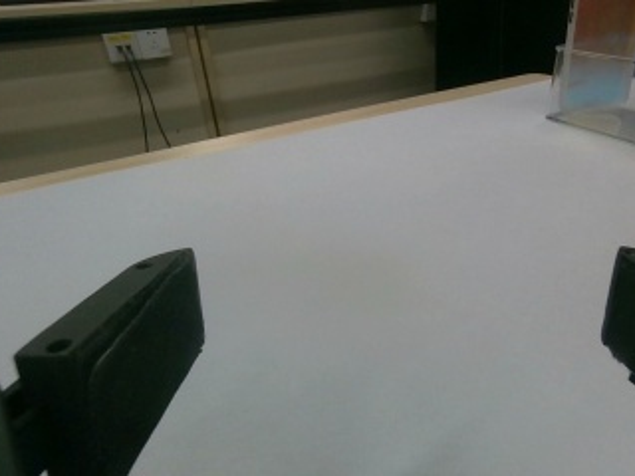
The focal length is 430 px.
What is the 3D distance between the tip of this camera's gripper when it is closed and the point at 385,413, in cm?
9.0

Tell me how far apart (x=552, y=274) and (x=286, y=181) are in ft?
0.702

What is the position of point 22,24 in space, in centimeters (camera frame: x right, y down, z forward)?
(-56.5, -41.2, 88.7)

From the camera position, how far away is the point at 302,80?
1618 mm

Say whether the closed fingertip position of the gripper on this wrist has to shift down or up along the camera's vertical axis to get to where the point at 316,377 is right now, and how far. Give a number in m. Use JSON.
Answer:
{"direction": "down", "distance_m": 0.055}

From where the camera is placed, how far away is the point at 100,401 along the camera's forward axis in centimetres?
6.4

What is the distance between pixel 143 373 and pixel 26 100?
144.4 centimetres

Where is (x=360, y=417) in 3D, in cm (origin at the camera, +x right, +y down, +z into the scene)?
(1.8, 7.3, 17.4)

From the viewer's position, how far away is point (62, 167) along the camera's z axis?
135.3 centimetres

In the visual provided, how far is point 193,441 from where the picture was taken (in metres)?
0.174

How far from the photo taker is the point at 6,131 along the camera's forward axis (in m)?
1.252

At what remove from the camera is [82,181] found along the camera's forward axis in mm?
390

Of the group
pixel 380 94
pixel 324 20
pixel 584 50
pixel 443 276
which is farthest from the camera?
pixel 380 94

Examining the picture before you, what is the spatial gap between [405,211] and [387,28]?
1.623 m

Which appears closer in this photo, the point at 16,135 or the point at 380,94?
the point at 16,135

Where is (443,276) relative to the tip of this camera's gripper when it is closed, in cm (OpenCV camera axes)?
(5.1, 1.5, 12.9)

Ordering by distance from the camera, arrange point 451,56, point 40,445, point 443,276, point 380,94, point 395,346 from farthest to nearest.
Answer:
point 380,94, point 451,56, point 443,276, point 395,346, point 40,445

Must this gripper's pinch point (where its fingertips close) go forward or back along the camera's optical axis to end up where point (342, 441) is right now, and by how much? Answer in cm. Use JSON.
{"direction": "forward", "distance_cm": 5.5}

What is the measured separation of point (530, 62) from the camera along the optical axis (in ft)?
4.097

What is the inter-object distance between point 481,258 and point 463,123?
24.8cm

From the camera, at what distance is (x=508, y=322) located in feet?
0.680

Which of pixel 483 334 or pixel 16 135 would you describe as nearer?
pixel 483 334

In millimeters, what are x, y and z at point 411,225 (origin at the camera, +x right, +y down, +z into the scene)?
(65, -9, 289)

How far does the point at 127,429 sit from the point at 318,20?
5.507ft

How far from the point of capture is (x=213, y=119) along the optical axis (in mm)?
1523

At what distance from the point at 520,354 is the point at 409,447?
0.071 m

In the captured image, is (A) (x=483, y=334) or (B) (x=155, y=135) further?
(B) (x=155, y=135)
